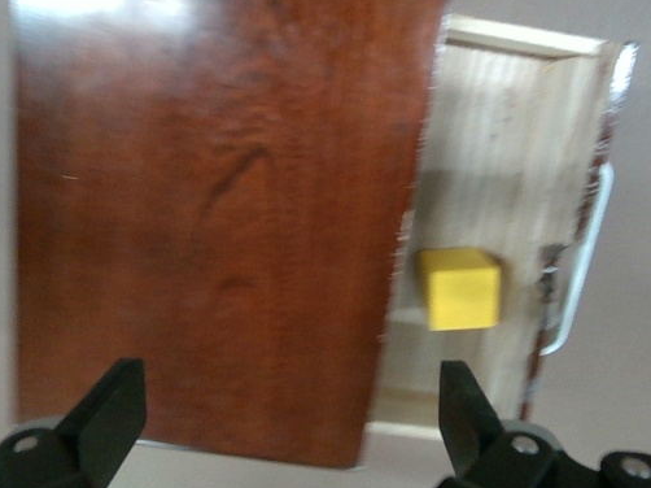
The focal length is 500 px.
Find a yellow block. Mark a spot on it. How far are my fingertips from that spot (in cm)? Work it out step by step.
Where the fingertips would meet: pixel (291, 386), depth ~ 16.4 cm
Yellow block: pixel (458, 278), depth ~ 37.8 cm
Forward = object depth - fingertip depth = 37.8 - 16.4 = 21.4 cm
Right of the fingertips ~ 11.2 cm
Down from the fingertips ~ -0.1 cm
Total distance = sqrt(forward**2 + right**2 + down**2) = sqrt(21.4**2 + 11.2**2 + (-0.1)**2) = 24.2 cm
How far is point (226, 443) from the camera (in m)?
0.36
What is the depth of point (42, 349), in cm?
34.9
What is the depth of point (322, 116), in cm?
30.9
